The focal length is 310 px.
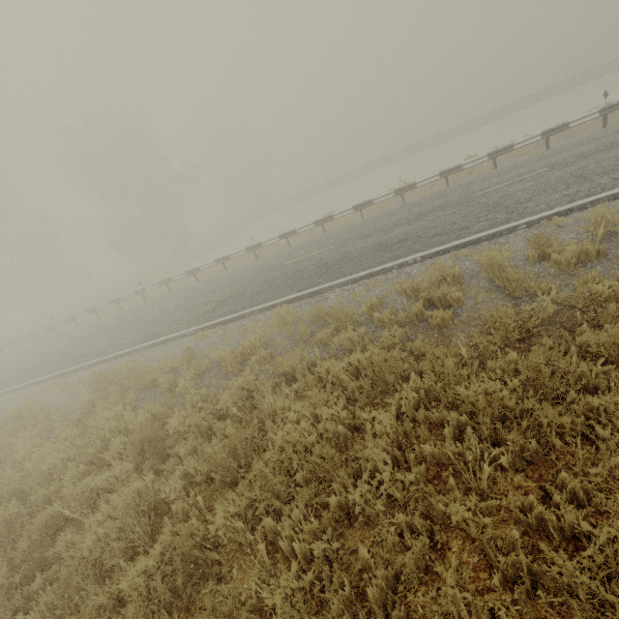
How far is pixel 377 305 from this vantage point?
22.0 feet

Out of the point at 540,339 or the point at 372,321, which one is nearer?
the point at 540,339

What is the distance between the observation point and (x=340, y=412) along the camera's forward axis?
4.24 m

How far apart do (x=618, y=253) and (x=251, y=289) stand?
963cm

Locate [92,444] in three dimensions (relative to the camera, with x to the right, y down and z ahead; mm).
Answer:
(-4237, 2633, 6039)

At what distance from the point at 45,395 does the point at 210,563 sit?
37.0 ft

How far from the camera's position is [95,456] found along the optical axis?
604 cm

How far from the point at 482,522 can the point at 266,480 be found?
2.28m

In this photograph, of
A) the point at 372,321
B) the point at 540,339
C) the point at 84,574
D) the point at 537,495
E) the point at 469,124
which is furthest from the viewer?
the point at 469,124

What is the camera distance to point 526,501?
9.03 feet

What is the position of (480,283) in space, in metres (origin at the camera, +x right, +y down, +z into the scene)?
(3.39, -0.51, 6.15)

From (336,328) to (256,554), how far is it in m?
4.23

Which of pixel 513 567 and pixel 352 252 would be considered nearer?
pixel 513 567

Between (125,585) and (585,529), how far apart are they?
4.25m

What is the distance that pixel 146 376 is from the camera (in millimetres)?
7762

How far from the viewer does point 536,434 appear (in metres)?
3.18

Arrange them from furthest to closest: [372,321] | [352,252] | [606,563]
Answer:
[352,252] > [372,321] > [606,563]

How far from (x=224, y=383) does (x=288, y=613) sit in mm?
4351

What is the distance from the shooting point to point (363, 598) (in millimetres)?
2750

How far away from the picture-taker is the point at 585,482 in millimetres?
2854

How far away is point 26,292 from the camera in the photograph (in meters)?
34.6

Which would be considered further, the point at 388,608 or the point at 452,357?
the point at 452,357
